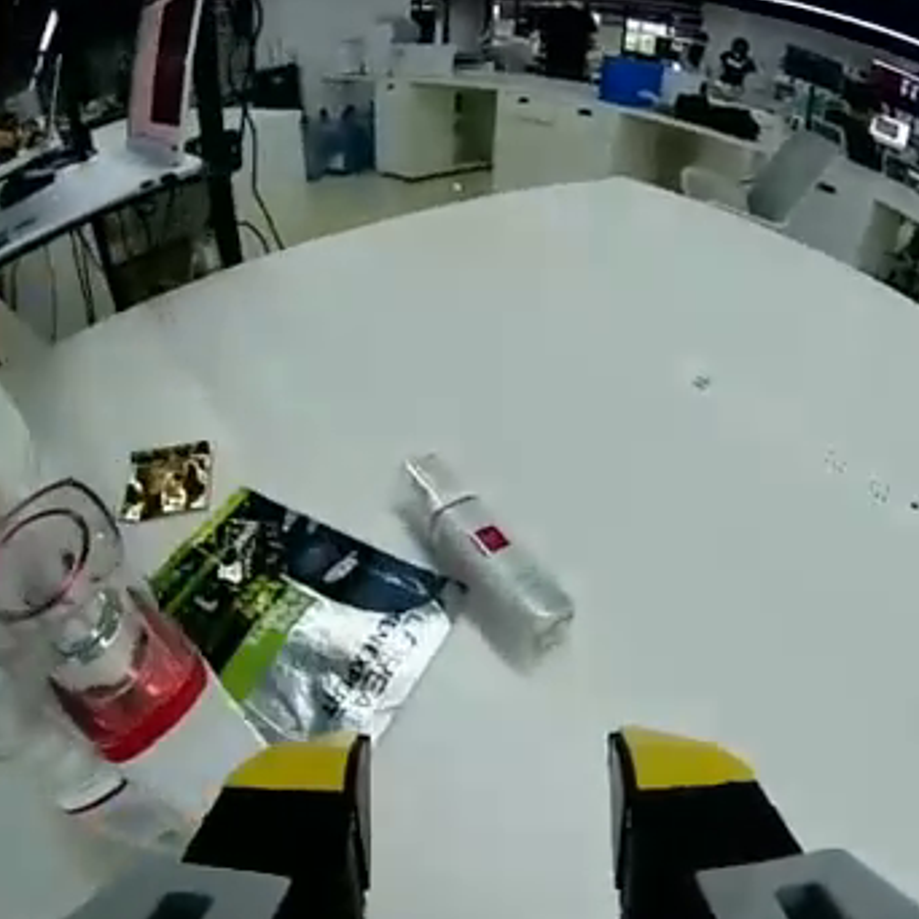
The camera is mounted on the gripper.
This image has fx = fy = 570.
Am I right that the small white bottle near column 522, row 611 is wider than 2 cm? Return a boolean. True
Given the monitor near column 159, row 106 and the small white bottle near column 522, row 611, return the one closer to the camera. The small white bottle.
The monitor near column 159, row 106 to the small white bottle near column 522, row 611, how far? 0.706 m.
